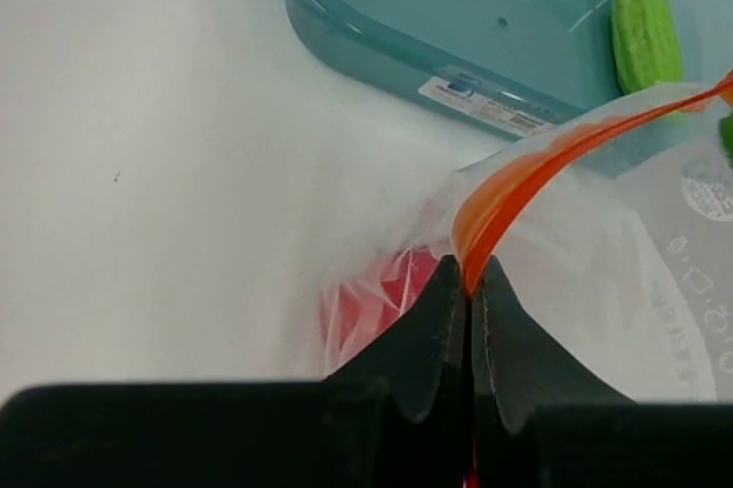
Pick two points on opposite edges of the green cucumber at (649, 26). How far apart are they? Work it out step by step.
Actual size: about 4.9 cm
Opposite edges: (611, 31), (675, 23)
Size in the image = sqrt((675 - 611)^2 + (31 - 23)^2) = 64 px
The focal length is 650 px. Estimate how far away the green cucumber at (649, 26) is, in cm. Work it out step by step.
Distance = focal length * actual size / size in the image = 650 * 4.9 / 64 = 49.8 cm
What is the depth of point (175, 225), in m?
0.338
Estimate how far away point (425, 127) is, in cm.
42.8
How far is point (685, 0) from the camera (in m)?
0.539
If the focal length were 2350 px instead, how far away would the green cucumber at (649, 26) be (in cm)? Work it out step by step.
Distance = focal length * actual size / size in the image = 2350 * 4.9 / 64 = 179.9 cm
